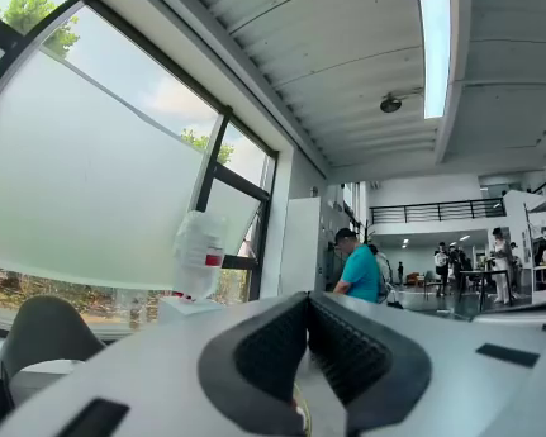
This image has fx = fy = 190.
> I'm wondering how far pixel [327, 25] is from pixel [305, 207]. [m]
Around 1.69 m
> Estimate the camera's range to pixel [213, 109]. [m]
Around 1.70 m
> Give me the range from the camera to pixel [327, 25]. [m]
Around 1.01 m
